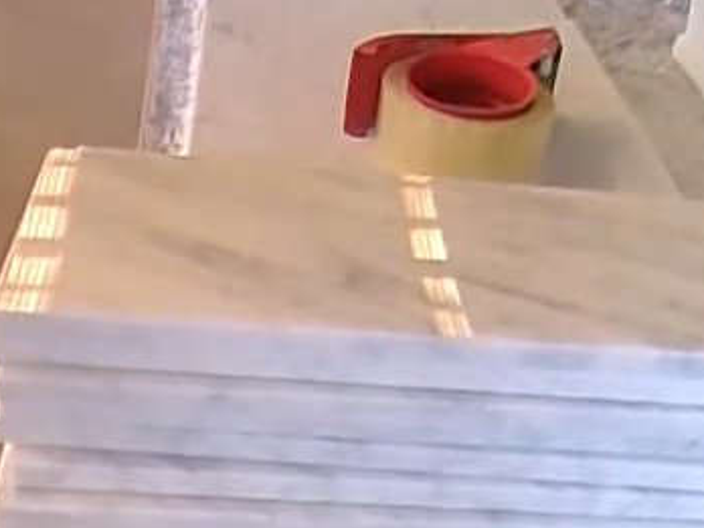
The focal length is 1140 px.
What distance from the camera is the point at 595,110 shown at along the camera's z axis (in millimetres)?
777

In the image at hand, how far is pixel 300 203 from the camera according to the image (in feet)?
1.30

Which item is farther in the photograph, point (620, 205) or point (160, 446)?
point (620, 205)

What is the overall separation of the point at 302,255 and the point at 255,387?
4.7 centimetres

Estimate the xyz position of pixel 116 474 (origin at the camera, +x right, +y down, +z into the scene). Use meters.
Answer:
(-0.072, 0.064, 0.349)

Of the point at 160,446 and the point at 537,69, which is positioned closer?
the point at 160,446

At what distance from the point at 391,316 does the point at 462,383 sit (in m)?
0.03

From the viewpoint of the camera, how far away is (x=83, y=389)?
0.34m

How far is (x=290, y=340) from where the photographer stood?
33.3 cm

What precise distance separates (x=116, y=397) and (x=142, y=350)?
1.7 cm

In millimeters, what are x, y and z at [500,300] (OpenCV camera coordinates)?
(47, 11, 358)

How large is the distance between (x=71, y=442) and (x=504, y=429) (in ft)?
0.43

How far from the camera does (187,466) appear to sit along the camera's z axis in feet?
1.15

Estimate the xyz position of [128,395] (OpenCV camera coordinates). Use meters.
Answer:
(-0.066, 0.039, 0.339)

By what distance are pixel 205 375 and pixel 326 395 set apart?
1.44 inches

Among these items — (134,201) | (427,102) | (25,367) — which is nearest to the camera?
(25,367)

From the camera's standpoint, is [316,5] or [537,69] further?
[316,5]

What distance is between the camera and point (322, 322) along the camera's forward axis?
33.6cm

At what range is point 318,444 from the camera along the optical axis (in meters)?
0.35

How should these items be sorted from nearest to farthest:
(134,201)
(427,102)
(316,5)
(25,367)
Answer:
(25,367) < (134,201) < (427,102) < (316,5)

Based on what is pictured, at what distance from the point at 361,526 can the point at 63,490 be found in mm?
91

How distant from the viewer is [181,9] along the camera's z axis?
2.822ft

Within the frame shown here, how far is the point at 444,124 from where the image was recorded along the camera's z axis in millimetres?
647
